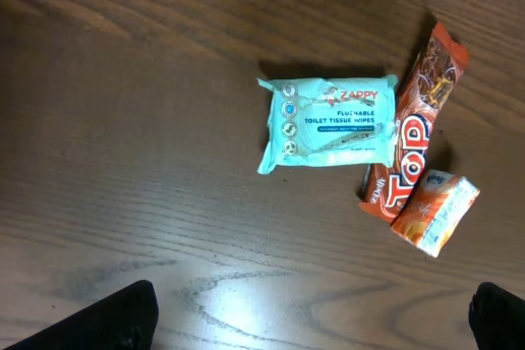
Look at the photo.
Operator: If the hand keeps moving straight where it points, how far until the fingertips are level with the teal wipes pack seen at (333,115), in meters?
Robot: 0.201 m
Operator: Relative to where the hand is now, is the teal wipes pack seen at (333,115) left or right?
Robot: right
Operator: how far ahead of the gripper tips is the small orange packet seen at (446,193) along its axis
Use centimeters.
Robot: 18.2 cm
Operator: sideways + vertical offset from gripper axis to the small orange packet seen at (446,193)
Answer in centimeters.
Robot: 11.6 cm right and 6.1 cm down
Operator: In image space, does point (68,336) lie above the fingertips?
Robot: no
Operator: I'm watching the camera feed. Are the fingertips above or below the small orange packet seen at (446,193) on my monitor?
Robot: below
